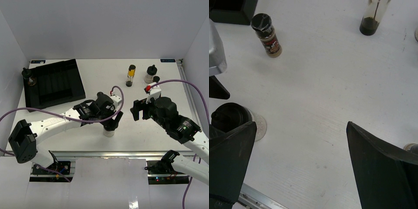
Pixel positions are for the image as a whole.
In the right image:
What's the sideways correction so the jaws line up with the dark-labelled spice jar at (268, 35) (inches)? Close to 3 in to the left.
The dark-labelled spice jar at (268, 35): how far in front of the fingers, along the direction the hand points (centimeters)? 25 cm from the fingertips.
